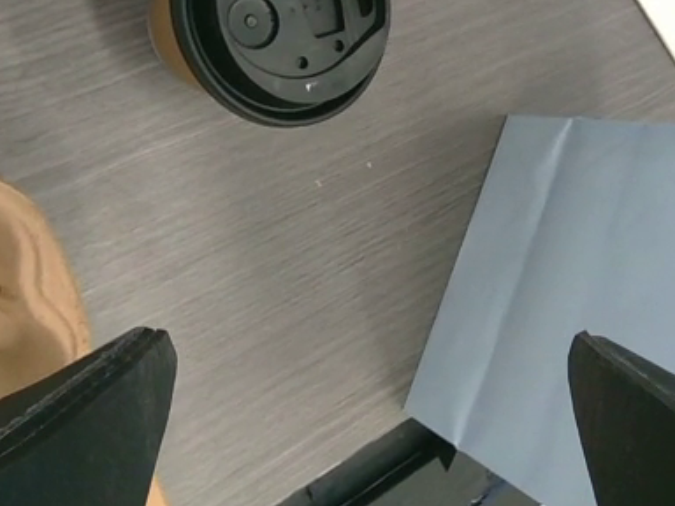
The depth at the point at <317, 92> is 26.4 cm.
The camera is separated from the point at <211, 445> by 39.0 cm.
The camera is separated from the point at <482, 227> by 44.2 cm.
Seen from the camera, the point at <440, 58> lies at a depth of 41.5 cm.
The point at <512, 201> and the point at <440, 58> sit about 9.8 cm from each other.
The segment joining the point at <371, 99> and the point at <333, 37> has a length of 13.4 cm.
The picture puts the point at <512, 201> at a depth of 42.6 cm.
